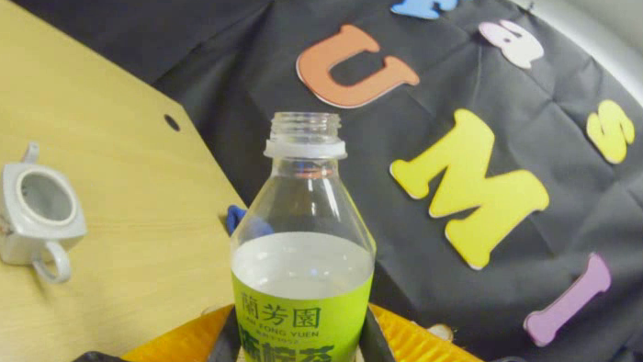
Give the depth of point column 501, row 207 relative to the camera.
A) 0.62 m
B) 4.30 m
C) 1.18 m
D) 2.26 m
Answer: A)
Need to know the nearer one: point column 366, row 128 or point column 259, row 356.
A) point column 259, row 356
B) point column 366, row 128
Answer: A)
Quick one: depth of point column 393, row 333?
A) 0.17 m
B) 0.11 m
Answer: B)
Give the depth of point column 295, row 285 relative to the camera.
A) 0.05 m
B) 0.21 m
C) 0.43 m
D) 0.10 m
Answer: D)
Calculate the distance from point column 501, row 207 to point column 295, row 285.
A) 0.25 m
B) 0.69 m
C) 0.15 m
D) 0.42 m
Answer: B)
